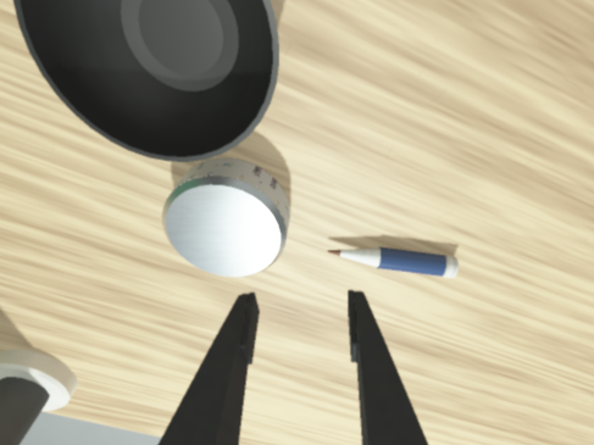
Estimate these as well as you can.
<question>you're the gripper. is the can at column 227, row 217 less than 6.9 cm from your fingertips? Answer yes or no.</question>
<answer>no</answer>
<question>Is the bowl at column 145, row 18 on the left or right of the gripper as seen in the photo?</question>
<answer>left</answer>
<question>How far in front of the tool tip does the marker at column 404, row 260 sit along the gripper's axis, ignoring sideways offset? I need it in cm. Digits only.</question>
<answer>11.6</answer>
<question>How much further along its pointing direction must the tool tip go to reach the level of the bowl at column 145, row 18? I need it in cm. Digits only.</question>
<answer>15.4</answer>
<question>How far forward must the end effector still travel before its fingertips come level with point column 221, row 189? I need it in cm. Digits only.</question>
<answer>11.0</answer>
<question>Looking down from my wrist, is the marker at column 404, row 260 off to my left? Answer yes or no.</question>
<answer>no</answer>
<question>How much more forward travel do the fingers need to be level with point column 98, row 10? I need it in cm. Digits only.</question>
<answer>14.7</answer>
